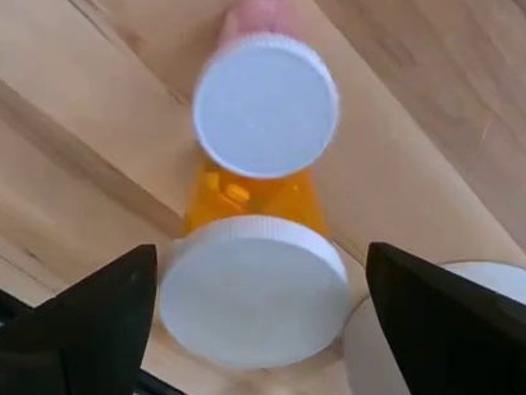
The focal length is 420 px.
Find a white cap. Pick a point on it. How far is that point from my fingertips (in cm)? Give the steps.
Where the fingertips would meet: at (270, 257), depth ≈ 10.9 cm
White cap: at (266, 100), depth ≈ 7.2 cm
Forward = object depth - fingertip depth = 7.2 - 10.9 = -3.7 cm
Right of the fingertips ≈ -0.4 cm
Down from the fingertips ≈ -3.3 cm
Total distance = √(forward² + right² + down²) = √((-3.7)² + (-0.4)² + (-3.3)²) = 5.0 cm
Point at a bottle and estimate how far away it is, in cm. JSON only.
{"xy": [255, 291], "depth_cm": 9.1}
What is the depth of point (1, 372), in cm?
4.5
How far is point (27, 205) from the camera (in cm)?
16.6
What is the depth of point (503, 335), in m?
0.060
